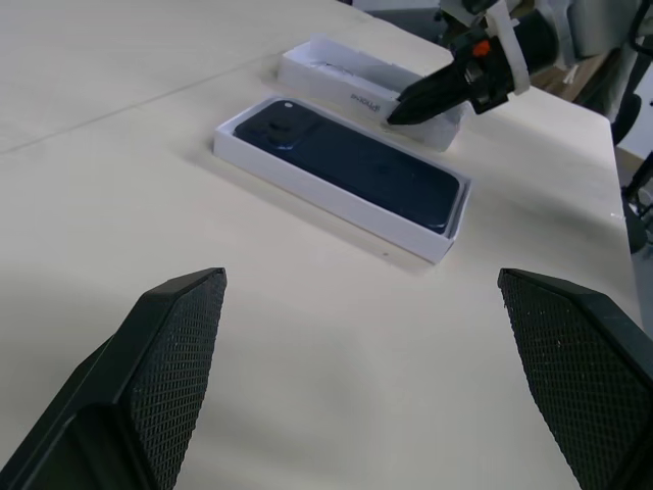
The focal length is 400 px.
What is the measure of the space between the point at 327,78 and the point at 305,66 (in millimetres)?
24

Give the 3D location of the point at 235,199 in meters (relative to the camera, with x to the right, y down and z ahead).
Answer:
(-0.056, -0.031, 0.248)

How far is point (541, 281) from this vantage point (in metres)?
0.084

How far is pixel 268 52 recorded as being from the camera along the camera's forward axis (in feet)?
1.404

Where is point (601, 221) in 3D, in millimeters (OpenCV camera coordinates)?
(252, -26, 360)

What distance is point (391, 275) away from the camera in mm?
237

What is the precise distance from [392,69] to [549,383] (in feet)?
1.331

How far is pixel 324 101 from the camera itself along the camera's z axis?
38.3 cm

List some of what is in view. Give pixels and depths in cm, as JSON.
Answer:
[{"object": "lid", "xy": [369, 86], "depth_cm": 38.7}]

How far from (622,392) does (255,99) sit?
34.2 centimetres

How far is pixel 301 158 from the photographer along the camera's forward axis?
0.855ft

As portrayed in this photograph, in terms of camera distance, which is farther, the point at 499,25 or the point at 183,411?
the point at 499,25

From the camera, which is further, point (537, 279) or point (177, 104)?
point (177, 104)

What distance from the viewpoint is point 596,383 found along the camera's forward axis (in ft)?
0.217

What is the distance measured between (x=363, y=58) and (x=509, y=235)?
25.0 centimetres

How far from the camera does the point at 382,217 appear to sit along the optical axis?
9.83 inches

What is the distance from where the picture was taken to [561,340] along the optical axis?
76 millimetres

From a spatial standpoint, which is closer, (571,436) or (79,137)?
(571,436)
